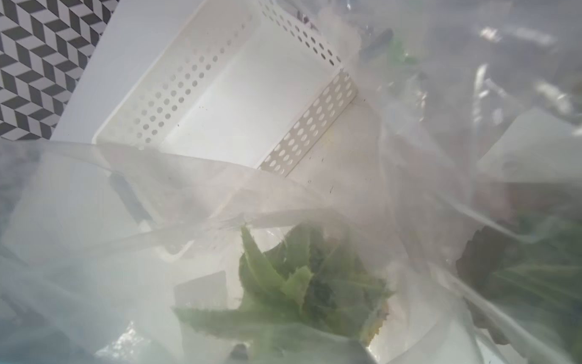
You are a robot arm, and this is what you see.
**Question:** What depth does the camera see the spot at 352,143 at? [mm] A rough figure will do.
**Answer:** about 342 millimetres

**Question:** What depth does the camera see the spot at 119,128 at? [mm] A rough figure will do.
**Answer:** about 364 millimetres

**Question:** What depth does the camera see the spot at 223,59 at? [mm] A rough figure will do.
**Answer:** about 410 millimetres

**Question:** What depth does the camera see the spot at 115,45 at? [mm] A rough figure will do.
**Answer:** about 509 millimetres

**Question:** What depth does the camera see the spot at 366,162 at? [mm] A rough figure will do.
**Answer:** about 331 millimetres

